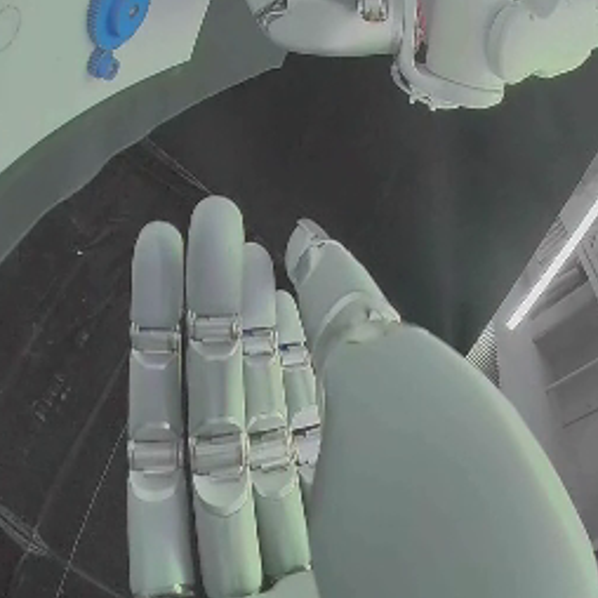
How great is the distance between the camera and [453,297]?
1.279 m

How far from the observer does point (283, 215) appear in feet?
3.774

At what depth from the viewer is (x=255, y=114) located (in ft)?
3.300

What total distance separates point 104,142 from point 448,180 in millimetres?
1090

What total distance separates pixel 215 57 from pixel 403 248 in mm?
942

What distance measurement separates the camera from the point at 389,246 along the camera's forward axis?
120.0 centimetres

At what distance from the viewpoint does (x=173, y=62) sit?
338 mm

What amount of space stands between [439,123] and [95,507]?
132.4cm

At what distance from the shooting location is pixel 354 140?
1044 mm

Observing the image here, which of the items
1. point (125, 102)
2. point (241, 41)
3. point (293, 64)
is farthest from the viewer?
point (293, 64)

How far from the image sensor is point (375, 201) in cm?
113.0

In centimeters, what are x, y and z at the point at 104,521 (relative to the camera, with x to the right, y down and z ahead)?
(-45.4, 36.2, 58.1)

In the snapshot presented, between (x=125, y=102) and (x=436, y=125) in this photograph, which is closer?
(x=125, y=102)

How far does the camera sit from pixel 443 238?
3.849ft

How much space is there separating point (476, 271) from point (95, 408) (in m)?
1.376

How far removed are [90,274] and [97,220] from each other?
12.4 cm

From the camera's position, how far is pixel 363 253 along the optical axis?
47.72 inches

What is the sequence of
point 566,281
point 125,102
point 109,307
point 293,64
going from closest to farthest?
point 125,102 → point 109,307 → point 293,64 → point 566,281

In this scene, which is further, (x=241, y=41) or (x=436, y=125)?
(x=436, y=125)

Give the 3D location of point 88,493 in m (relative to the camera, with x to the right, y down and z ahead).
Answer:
(-0.485, 0.309, 0.584)

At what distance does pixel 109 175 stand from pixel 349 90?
74.1 centimetres

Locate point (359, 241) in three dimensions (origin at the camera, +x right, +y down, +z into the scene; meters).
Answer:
(0.221, -0.177, 1.195)
